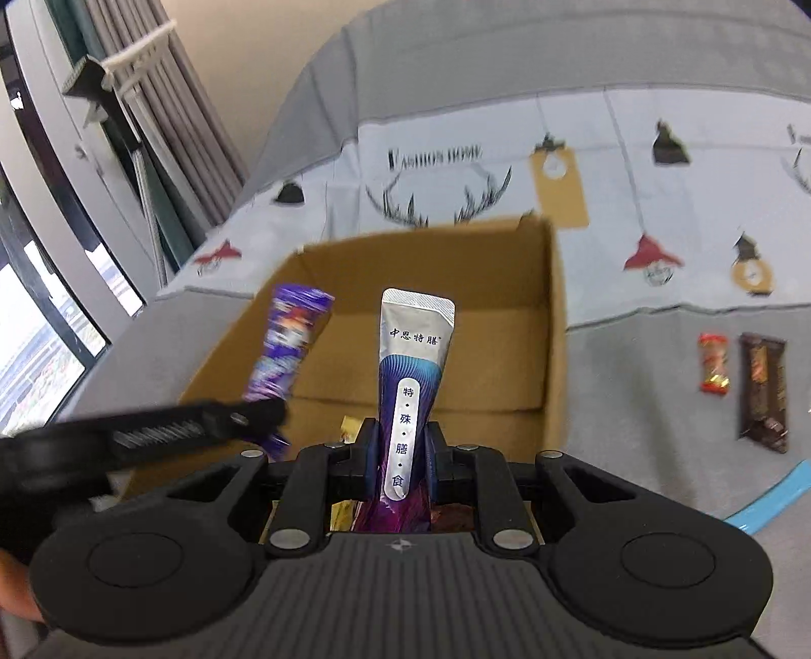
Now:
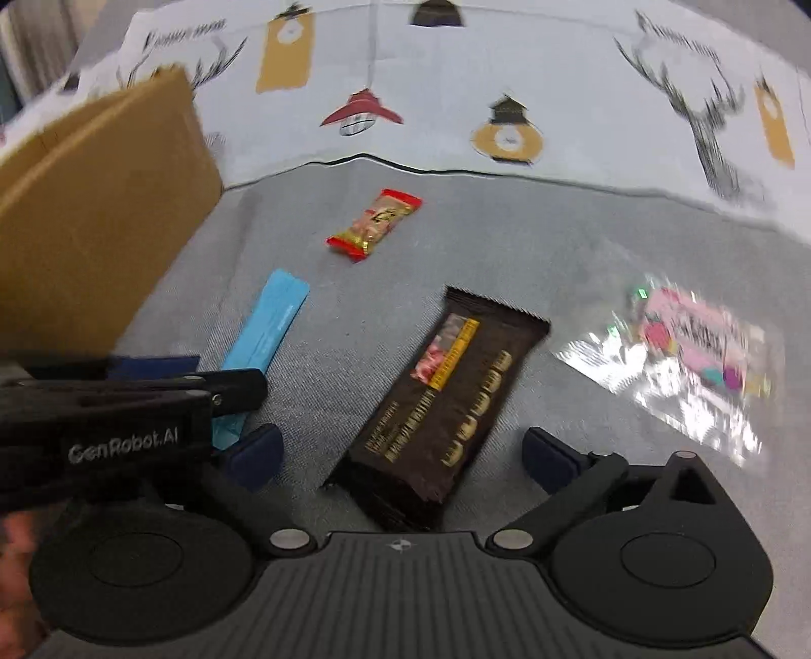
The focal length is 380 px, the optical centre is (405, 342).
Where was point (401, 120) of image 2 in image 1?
[682, 263]
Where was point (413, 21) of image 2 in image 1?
[655, 160]
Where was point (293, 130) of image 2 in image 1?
[600, 272]
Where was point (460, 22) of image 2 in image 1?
[686, 159]
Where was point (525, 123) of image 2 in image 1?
[757, 258]
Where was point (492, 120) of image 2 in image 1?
[739, 259]
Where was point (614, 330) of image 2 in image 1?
out of view
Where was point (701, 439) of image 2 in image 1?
out of view
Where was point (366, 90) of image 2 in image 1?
[646, 233]
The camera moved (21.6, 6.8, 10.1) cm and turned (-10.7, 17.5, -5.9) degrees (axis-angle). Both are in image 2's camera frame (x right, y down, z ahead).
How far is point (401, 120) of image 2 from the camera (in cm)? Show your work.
Match in image 1: (682, 263)
Lens distortion: too large to triangulate
Estimated depth ~ 30.2 cm
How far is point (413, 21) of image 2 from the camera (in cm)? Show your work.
Match in image 1: (655, 160)
Lens distortion: too large to triangulate
Estimated depth ~ 29.5 cm
